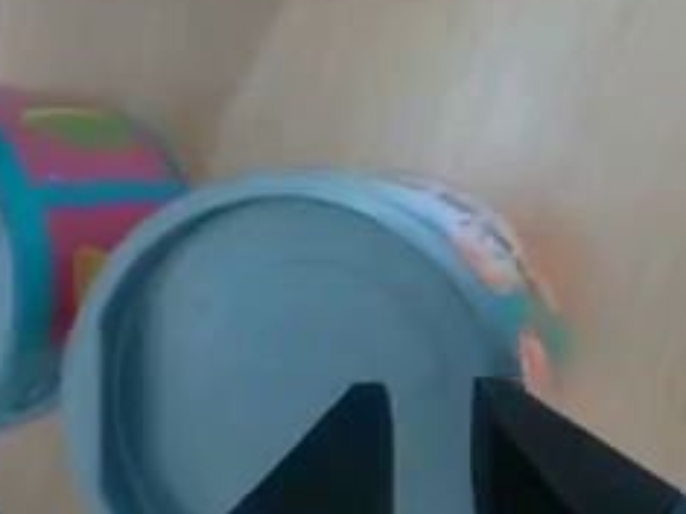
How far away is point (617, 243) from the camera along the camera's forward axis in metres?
0.165

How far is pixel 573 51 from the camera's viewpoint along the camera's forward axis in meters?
0.163

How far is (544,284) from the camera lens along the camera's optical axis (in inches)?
6.65

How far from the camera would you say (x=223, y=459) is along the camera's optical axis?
0.422ft

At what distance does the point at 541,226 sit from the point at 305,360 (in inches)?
2.50

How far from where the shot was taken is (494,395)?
102 millimetres

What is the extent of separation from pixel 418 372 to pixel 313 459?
37 millimetres

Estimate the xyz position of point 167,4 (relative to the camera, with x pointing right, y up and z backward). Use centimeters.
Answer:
(-3.4, 4.9, -18.5)

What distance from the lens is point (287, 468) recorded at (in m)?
0.081

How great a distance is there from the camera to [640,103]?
0.161 m

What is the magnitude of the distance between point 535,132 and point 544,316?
0.108 feet

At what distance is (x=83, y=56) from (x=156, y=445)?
94mm

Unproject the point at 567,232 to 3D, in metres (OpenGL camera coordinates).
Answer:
(0.040, 0.004, -0.167)

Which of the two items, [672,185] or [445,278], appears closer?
[445,278]

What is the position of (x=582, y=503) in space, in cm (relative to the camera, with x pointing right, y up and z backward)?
(1.9, -1.9, -7.4)

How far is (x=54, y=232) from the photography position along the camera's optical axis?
0.149 metres

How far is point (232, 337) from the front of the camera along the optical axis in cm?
12.5

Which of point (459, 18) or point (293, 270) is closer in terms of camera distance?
point (293, 270)

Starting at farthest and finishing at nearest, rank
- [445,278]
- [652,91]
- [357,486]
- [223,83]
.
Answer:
[223,83]
[652,91]
[445,278]
[357,486]

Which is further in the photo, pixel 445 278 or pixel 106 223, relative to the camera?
pixel 106 223

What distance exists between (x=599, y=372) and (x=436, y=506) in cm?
6.0

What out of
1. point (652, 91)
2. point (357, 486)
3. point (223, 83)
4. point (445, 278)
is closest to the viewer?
point (357, 486)

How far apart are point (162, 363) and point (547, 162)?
0.254ft
